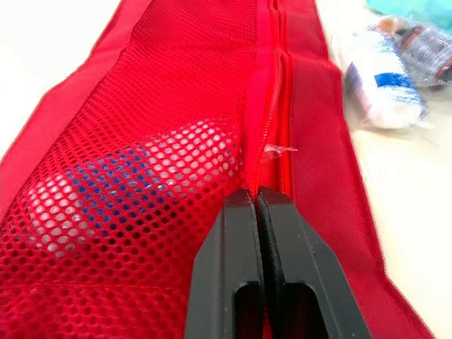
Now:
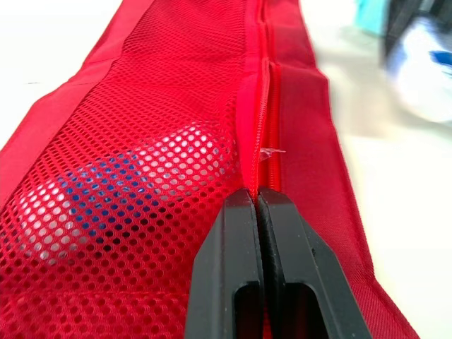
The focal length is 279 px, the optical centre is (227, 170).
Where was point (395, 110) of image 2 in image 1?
hidden
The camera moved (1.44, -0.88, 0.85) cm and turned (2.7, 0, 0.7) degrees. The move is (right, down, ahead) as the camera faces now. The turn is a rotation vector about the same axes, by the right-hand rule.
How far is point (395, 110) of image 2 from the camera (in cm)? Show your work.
In image 1: hidden, so can't triangulate
Depth by eye: about 17.0 cm
